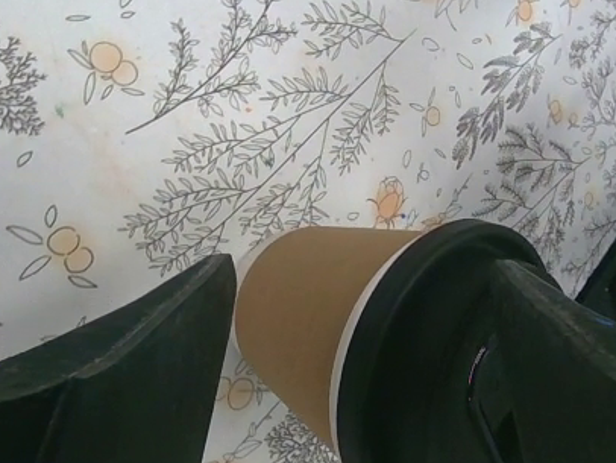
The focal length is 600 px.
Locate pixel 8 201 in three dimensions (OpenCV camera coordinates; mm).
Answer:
(-91, -10, 189)

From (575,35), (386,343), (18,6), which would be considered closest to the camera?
(386,343)

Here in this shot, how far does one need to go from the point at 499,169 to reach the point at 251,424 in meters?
0.179

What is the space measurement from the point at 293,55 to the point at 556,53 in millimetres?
177

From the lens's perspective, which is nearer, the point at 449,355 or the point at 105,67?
the point at 449,355

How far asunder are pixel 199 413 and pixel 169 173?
0.109m

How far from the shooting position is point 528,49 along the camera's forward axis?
311mm

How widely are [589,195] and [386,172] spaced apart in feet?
0.562

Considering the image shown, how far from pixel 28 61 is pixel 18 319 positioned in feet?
0.262

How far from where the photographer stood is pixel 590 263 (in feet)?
1.226

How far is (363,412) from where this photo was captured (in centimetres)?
14.6

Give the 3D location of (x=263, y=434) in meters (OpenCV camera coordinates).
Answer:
(-0.018, 0.084, 0.253)

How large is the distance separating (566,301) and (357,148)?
160 mm

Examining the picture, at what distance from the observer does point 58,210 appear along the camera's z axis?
19.7 centimetres

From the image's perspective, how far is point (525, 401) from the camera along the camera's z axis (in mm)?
115

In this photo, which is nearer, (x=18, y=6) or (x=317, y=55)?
(x=18, y=6)

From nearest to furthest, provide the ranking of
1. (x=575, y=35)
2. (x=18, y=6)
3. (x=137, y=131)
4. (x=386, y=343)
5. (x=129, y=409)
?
(x=129, y=409) < (x=386, y=343) < (x=18, y=6) < (x=137, y=131) < (x=575, y=35)

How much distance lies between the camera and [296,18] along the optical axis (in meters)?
0.233

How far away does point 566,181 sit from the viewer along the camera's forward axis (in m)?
0.346

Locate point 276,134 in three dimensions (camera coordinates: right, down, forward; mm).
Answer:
(-12, -38, 236)

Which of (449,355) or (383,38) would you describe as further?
(383,38)

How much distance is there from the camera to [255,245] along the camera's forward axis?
0.779 feet

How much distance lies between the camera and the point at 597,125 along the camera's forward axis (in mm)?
356
